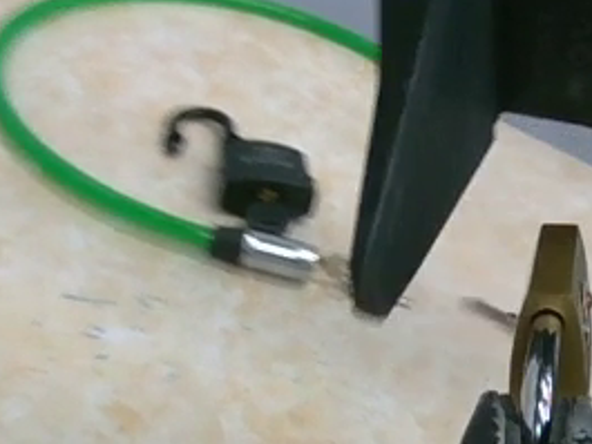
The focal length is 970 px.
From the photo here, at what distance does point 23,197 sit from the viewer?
0.576 meters

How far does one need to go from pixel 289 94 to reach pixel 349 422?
304mm

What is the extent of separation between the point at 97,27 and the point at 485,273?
12.66 inches

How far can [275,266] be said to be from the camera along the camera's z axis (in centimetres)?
56.2

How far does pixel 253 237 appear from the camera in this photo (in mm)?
563

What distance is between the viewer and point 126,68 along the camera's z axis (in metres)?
0.703

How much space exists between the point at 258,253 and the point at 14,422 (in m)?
0.159

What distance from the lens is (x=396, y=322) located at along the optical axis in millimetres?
565

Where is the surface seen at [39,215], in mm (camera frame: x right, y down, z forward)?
(-132, -2, 568)

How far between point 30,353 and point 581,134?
50.5 cm

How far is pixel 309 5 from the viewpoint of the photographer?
0.890 m

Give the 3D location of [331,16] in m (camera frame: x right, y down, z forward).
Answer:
(0.035, -0.180, 0.883)

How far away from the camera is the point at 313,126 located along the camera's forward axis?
0.703m

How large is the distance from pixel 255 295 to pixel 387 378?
0.287 feet

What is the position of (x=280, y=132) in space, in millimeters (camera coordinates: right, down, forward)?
(-8, -60, 689)

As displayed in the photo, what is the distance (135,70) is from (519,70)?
0.504m

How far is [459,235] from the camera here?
64.7 centimetres

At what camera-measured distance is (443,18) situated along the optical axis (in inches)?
7.54
